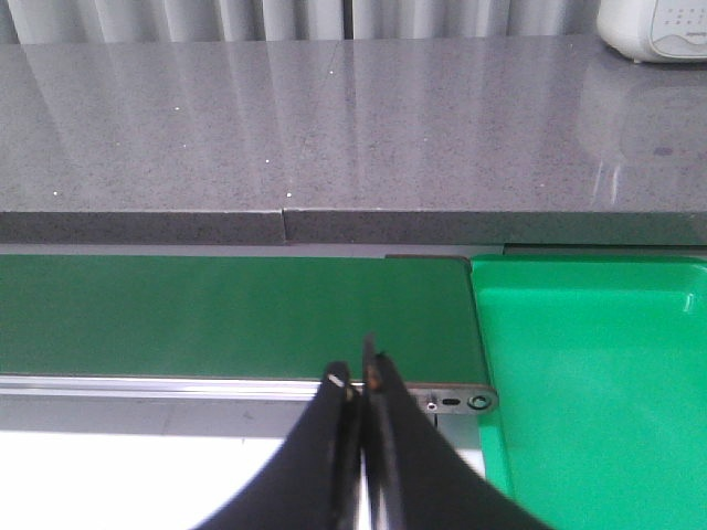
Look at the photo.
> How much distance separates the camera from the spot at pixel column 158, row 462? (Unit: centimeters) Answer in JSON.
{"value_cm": 42.5}
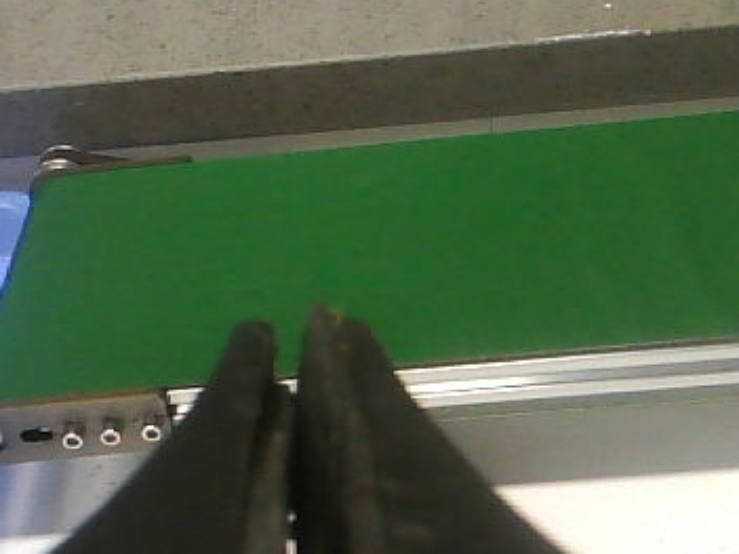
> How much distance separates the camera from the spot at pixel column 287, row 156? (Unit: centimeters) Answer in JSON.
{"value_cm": 49.2}
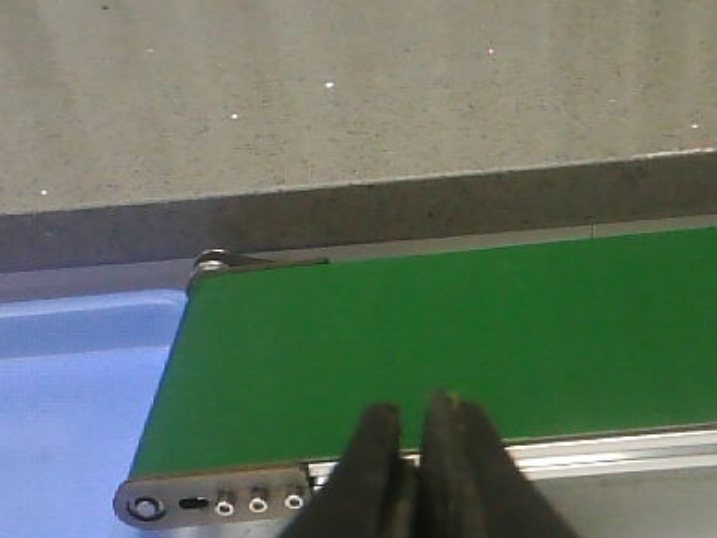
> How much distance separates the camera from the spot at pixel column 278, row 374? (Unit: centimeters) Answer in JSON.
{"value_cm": 43.2}
